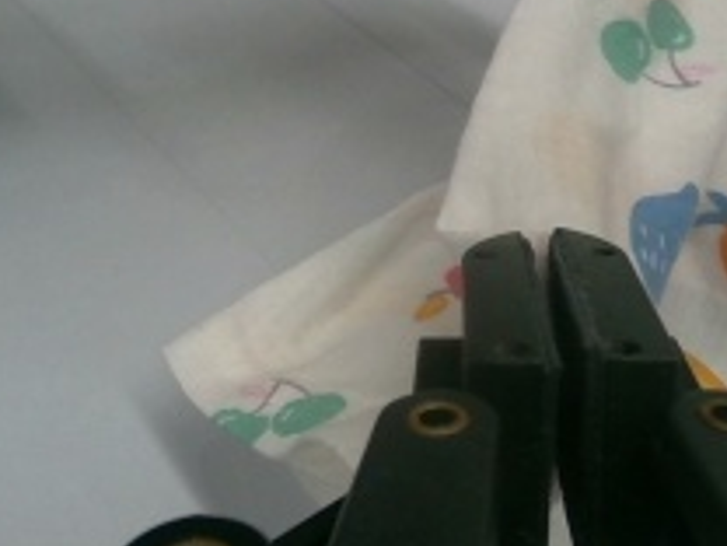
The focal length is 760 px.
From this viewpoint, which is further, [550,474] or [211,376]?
[211,376]

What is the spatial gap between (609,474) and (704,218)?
0.161 m

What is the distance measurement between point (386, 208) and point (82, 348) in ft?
0.316

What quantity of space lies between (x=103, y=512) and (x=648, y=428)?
157mm

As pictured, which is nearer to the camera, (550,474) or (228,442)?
(550,474)

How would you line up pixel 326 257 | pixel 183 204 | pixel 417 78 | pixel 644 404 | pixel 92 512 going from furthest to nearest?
pixel 417 78 > pixel 183 204 > pixel 326 257 > pixel 92 512 > pixel 644 404

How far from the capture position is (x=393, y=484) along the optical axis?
0.207 ft

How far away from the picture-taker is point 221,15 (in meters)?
0.308

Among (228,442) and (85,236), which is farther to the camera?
(85,236)

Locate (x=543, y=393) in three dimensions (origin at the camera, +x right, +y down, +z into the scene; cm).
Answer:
(1.9, 1.2, 7.7)

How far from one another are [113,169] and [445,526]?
22.8cm

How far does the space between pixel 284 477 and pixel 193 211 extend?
0.310 ft

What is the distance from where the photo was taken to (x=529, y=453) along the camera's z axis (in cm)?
7.7

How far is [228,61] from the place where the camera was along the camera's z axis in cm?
29.1

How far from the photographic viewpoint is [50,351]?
22.2cm

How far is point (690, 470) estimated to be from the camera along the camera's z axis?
0.207 ft

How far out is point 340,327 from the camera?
213 millimetres

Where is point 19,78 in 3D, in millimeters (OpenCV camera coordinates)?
(-123, -71, 291)

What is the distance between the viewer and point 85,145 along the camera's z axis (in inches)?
10.60

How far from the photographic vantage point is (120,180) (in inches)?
10.19

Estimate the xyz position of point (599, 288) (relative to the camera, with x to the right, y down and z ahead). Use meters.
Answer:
(0.028, 0.002, 0.089)

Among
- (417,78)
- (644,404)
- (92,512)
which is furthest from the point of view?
(417,78)

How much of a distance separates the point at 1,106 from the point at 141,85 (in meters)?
0.047
